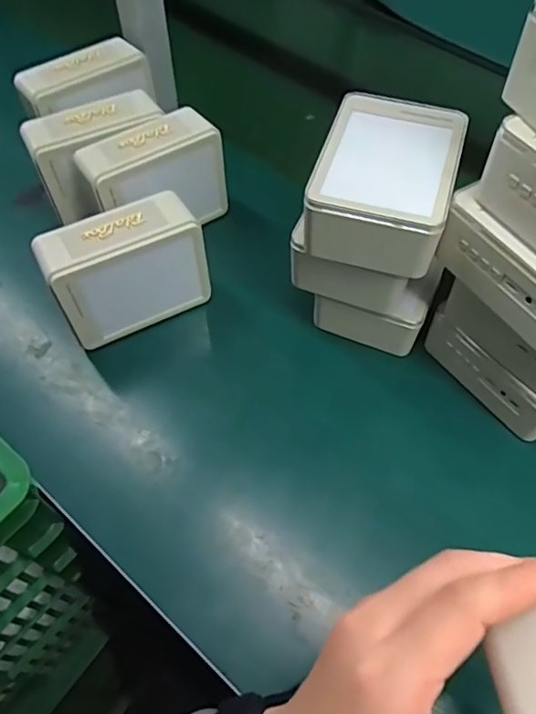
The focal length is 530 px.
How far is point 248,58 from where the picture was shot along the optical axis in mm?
875

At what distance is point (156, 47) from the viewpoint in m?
0.639

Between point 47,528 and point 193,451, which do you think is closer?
point 47,528

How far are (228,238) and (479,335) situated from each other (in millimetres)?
280

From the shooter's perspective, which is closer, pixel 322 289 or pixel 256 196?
pixel 322 289

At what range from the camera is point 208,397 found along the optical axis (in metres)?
0.536

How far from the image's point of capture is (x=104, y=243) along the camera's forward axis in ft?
1.491

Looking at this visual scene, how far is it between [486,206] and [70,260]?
0.320m

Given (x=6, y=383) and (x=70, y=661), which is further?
(x=70, y=661)

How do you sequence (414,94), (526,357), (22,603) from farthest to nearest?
(414,94) > (22,603) > (526,357)

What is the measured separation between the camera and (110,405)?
493mm

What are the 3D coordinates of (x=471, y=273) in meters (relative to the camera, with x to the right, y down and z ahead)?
(0.155, -0.063, 0.404)

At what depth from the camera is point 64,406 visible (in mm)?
476

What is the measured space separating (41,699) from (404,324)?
63.0cm

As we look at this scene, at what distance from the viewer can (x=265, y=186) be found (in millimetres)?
630

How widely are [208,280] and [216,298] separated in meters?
0.024

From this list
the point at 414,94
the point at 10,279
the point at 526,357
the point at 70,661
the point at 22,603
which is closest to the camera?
the point at 526,357

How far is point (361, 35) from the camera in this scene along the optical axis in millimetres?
923

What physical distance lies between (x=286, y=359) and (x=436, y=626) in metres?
0.387

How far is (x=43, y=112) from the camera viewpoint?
557 mm

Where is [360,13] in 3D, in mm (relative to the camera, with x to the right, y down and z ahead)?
(150, -551, 901)

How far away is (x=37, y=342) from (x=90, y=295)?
9.5cm

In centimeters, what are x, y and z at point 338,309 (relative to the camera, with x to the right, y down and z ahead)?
(6.7, -4.4, 50.6)
